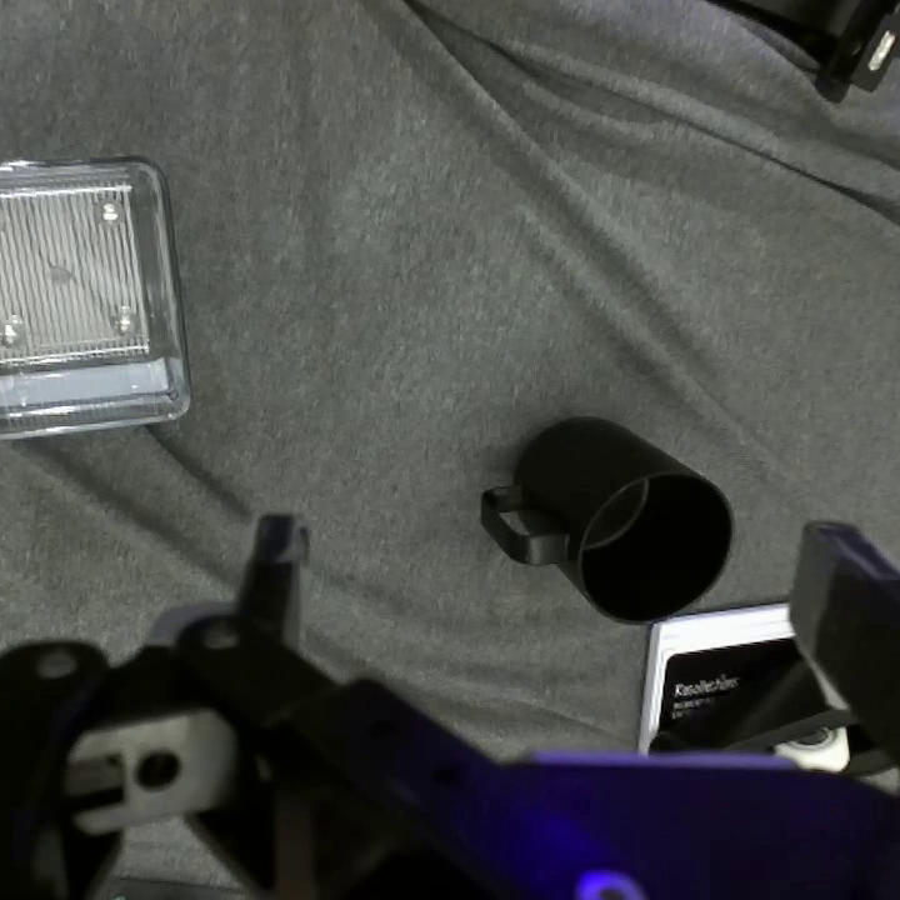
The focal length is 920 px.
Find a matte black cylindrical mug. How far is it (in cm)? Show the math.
Pixel: (590, 483)
Edge pixels: (517, 461), (715, 583)
Span in the image = √((715 − 517)² + (583 − 461)²) = 233 px
Real span ≈ 12.6 cm
Distance from the camera = focal length × real span ÷ span in the image = 920 × 12.6 ÷ 233 = 49.8 cm
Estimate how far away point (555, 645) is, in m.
0.58
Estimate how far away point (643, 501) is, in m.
0.52
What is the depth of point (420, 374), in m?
0.50
